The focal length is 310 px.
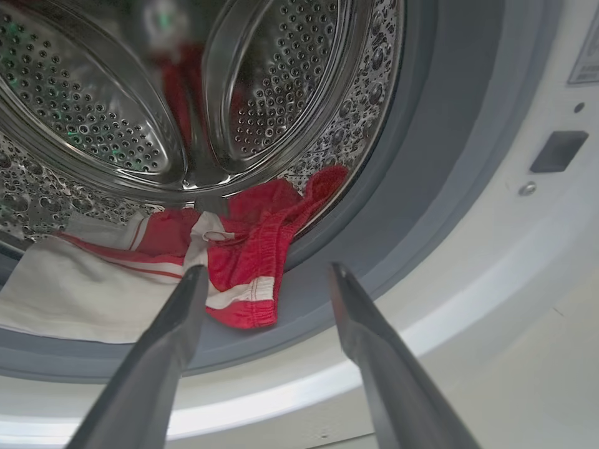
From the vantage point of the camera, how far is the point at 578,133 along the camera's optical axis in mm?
166

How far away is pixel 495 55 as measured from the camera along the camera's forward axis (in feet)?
0.412

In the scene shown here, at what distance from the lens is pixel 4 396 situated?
166 mm

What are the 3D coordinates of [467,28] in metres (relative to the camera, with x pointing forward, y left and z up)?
(0.128, -0.066, 0.077)

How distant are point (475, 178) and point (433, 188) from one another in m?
0.020

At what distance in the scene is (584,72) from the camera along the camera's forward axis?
14.4cm

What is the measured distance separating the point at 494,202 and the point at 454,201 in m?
0.028

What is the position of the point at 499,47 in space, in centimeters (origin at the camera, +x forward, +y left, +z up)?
(12.3, -7.5, 6.7)

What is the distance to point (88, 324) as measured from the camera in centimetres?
18.0

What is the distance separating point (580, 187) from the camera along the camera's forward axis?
183 mm

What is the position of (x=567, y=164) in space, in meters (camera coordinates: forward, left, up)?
(0.175, -0.143, 0.032)

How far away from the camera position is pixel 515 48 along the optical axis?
125 millimetres

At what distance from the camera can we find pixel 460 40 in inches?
5.25

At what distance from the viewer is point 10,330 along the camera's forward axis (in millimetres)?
151
